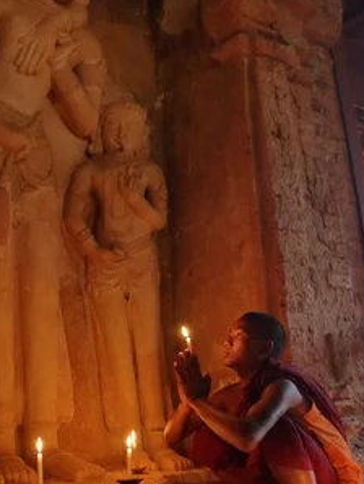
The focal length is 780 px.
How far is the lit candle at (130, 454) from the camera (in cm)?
371.1
